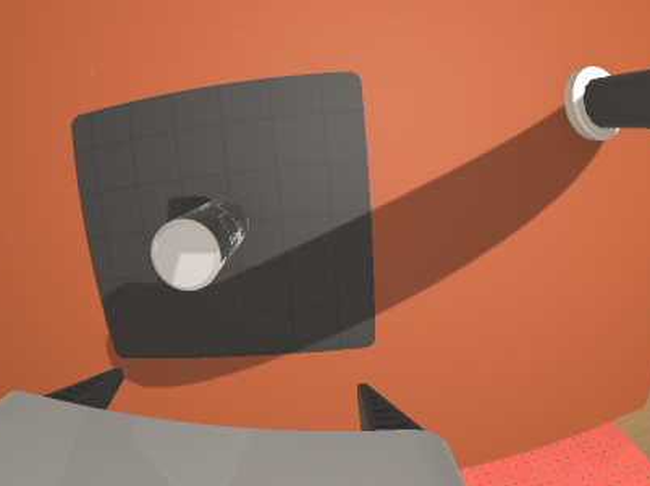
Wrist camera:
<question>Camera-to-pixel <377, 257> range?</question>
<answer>Approximately 39.6 centimeters.</answer>
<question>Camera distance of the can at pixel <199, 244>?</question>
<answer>Approximately 24.8 centimeters.</answer>
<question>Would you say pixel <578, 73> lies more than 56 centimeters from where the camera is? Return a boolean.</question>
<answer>False</answer>
